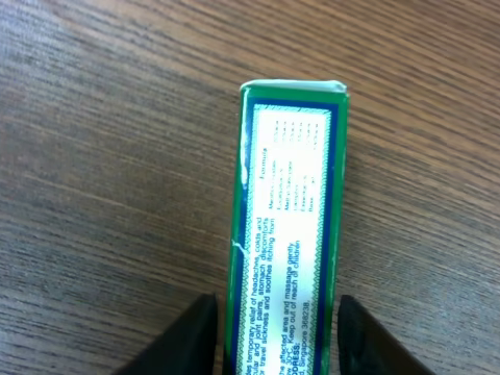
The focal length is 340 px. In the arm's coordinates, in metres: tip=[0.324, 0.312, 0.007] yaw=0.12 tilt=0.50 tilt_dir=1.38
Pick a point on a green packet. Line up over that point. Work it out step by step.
Green packet: at (291, 161)
Where the gripper would land: (276, 310)
Offset right in the picture: about 0.000 m
Offset up in the picture: about 0.040 m
Picture right, in the arm's axes = (cos(yaw), sin(yaw)) = (cos(0.12), sin(0.12)) = (0.993, 0.120)
Picture up, in the arm's axes = (-sin(yaw), cos(yaw)) = (-0.120, 0.993)
Move = offset right * picture right + offset up * picture up = 0.000 * (0.993, 0.120) + 0.040 * (-0.120, 0.993) = (-0.005, 0.040) m
New position = tip + move = (0.324, 0.312) + (-0.005, 0.040) = (0.319, 0.352) m
Distance to move = sqrt((-0.005)^2 + 0.040^2) = 0.040 m
Lined up already (within 0.02 m)? 0.040 >= 0.02, so no
